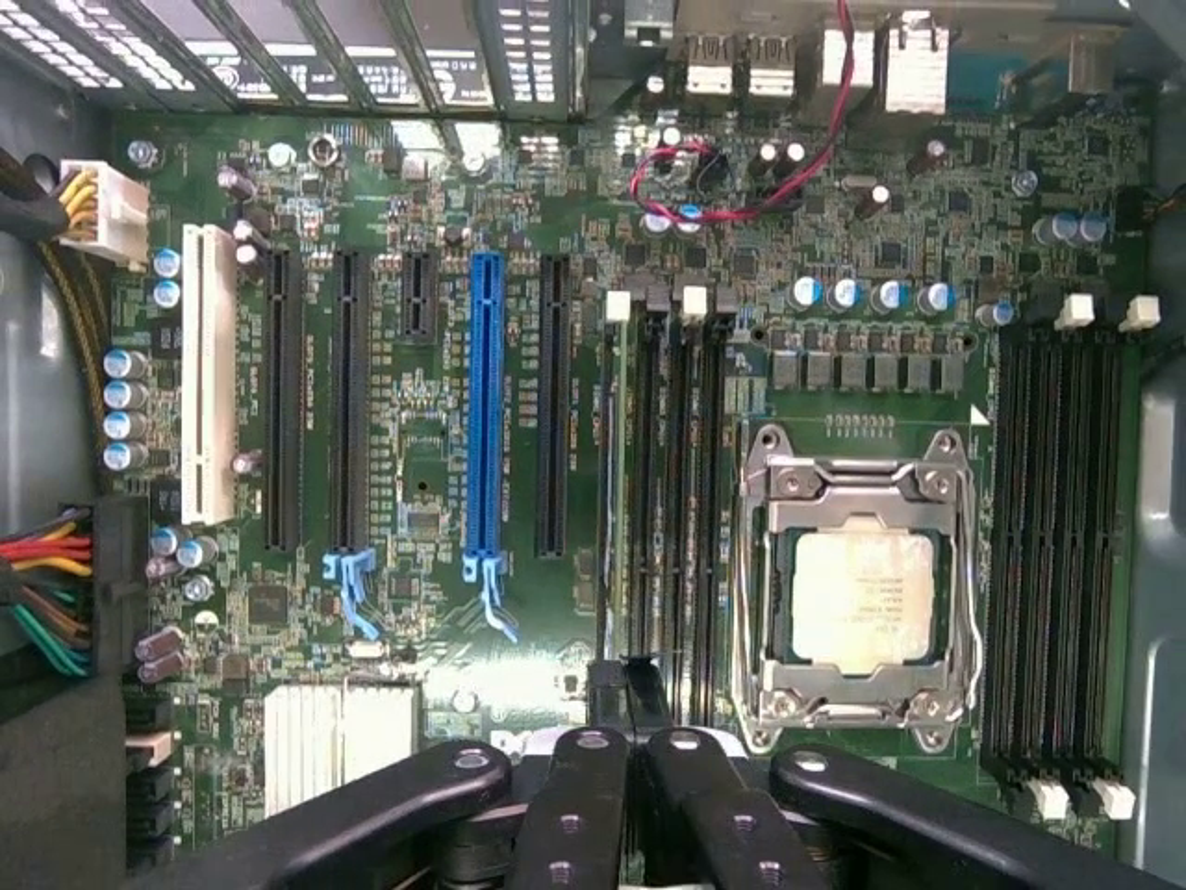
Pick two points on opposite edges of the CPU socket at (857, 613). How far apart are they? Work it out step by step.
True size ≈ 8.3 cm
Edge pixels: (857, 460), (857, 725)
Apparent size = 725 - 460 = 265 px
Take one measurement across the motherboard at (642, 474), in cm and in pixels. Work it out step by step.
True size ≈ 31.8 cm
Edge pixels: (117, 473), (1133, 475)
Apparent size = √((1133 - 117)² + (475 - 473)²) = 1016 px
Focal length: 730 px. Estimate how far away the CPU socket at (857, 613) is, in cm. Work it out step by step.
Distance = focal length · true size / apparent size = 730 · 8.3 / 265 = 22.9 cm
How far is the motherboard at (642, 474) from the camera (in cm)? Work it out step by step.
Distance = focal length · true size / apparent size = 730 · 31.8 / 1016 = 22.8 cm
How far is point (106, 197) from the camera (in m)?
0.197
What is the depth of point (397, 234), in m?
0.221
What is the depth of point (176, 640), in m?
0.223
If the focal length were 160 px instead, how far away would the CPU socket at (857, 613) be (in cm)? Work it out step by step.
Distance = focal length · true size / apparent size = 160 · 8.3 / 265 = 5.0 cm
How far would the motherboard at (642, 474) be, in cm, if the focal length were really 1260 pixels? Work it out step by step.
Distance = focal length · true size / apparent size = 1260 · 31.8 / 1016 = 39.4 cm
